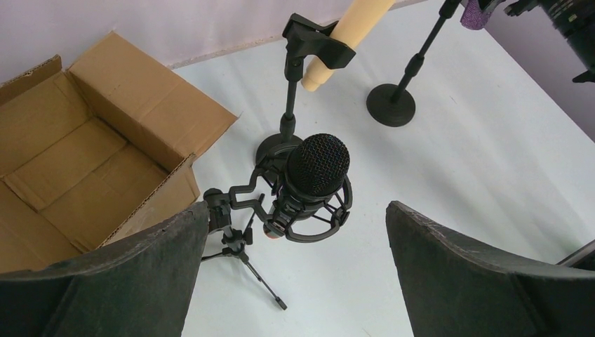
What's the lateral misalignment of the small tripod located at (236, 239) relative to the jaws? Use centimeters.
left: 10.0cm
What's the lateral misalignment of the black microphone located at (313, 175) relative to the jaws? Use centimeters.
right: 1.2cm
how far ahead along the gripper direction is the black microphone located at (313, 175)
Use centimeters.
6.5cm
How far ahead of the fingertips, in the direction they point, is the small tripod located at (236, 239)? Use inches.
5.7in
